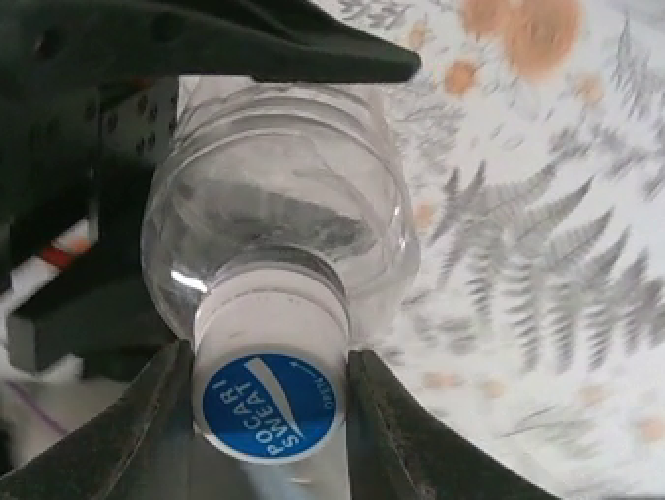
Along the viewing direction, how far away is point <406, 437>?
105 mm

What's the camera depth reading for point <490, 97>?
425 mm

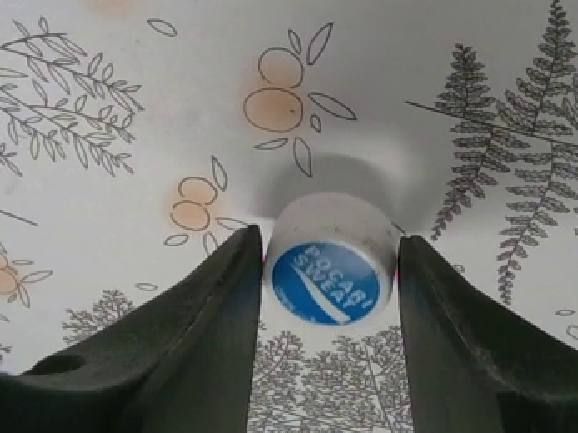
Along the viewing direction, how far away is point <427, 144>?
140 mm

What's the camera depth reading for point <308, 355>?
186 mm

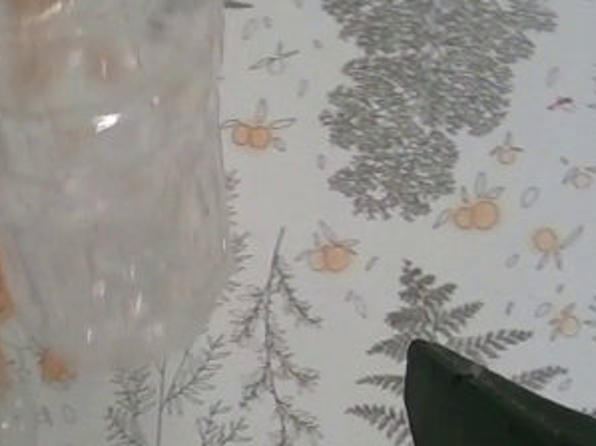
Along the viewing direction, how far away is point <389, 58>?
338 mm

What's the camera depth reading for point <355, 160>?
336 mm

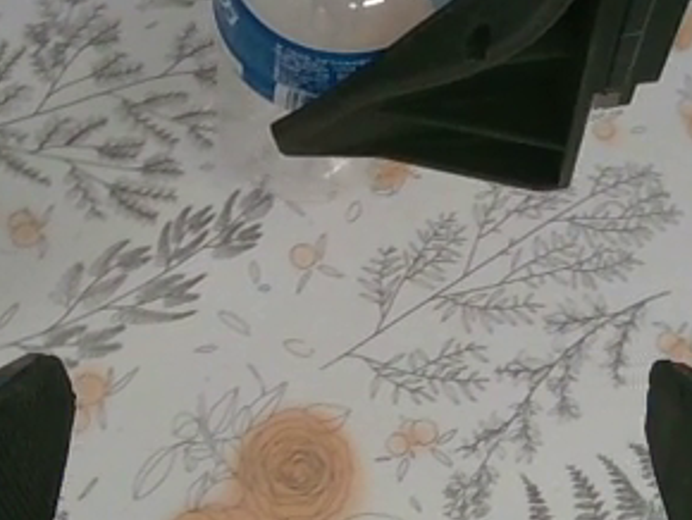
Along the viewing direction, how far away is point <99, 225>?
339 mm

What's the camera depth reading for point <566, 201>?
366 mm

